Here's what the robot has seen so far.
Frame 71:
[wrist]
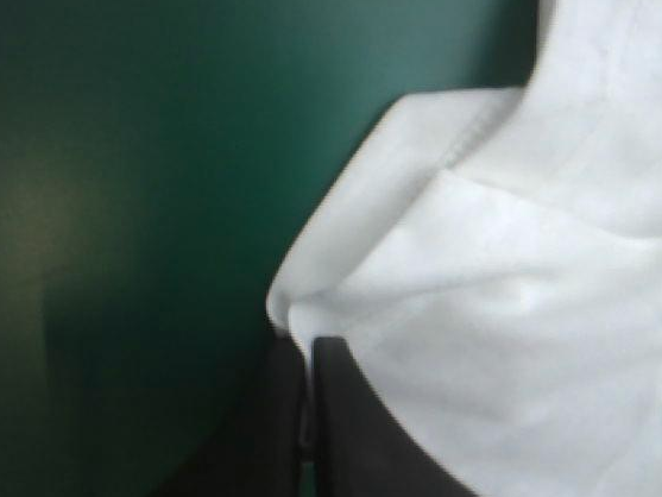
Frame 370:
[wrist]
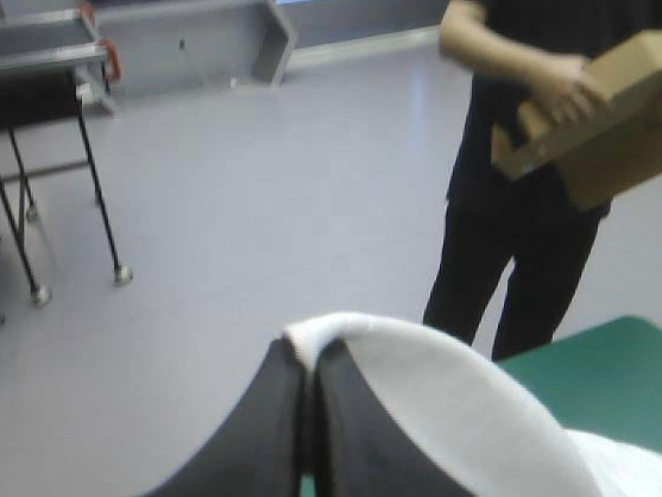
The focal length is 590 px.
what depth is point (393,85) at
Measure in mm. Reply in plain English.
Point (393,85) sits 4803 mm from the camera.

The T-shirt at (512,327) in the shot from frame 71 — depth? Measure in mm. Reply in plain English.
The depth at the T-shirt at (512,327) in the shot from frame 71 is 120 mm.

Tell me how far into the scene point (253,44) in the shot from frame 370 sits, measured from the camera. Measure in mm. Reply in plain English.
Point (253,44) in the shot from frame 370 is at a depth of 4978 mm.

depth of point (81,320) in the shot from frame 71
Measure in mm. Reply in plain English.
Relative to the camera, point (81,320) in the shot from frame 71 sits at a depth of 122 mm.

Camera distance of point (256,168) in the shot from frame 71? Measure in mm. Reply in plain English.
Along the camera's viewing axis, point (256,168) in the shot from frame 71 is 118 mm out.

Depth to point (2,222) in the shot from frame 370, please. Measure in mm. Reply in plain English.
The estimated depth of point (2,222) in the shot from frame 370 from the camera is 3061 mm.

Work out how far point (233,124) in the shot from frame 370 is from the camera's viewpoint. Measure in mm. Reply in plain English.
Point (233,124) in the shot from frame 370 is at a depth of 4277 mm.

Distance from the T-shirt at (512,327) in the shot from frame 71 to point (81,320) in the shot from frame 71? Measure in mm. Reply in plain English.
The actual distance between point (81,320) in the shot from frame 71 and the T-shirt at (512,327) in the shot from frame 71 is close to 88 mm.

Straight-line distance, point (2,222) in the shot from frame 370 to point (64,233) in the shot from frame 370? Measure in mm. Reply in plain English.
The distance separating point (2,222) in the shot from frame 370 and point (64,233) in the shot from frame 370 is roughly 346 mm.

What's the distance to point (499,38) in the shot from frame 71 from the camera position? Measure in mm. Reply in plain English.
From where the picture was taken, point (499,38) in the shot from frame 71 is about 116 mm away.

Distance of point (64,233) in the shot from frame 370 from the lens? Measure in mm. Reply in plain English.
The depth at point (64,233) in the shot from frame 370 is 3036 mm.

